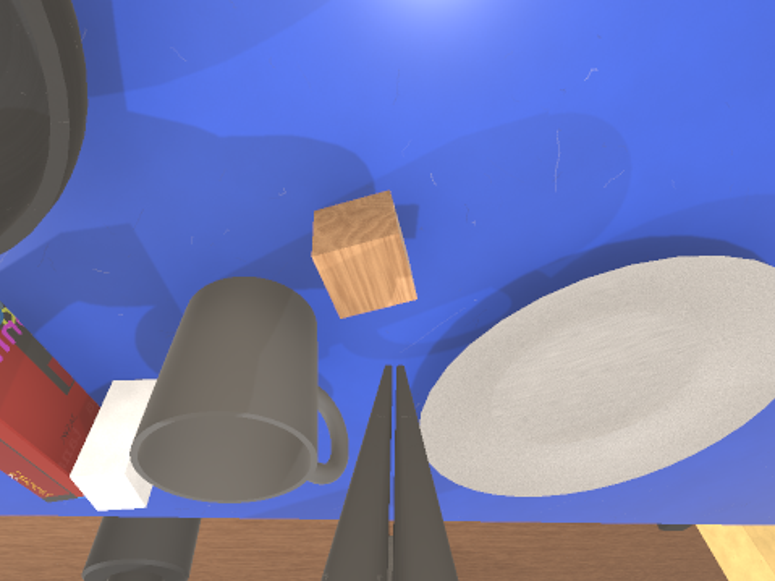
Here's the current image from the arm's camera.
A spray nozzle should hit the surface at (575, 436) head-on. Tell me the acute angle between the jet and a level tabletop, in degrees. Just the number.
89
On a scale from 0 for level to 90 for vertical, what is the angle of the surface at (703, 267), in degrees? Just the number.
20
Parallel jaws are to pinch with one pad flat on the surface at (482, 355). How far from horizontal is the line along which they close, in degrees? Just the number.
69
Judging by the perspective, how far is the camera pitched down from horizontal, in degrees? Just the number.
50
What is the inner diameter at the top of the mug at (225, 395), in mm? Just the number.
66
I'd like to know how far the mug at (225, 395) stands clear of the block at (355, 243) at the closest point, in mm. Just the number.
24
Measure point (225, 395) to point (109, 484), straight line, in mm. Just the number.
111
